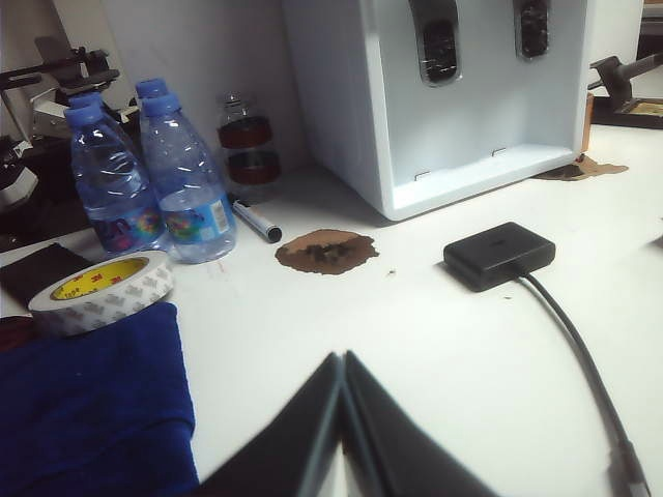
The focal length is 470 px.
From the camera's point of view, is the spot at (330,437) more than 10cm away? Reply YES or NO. NO.
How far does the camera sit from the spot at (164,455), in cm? Approximately 27.9cm.
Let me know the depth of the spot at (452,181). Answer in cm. Approximately 51.5cm.
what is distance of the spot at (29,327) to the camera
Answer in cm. Approximately 40.6cm.
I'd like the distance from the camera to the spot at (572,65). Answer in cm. Approximately 48.9cm.
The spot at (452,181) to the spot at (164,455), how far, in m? Approximately 0.381m.
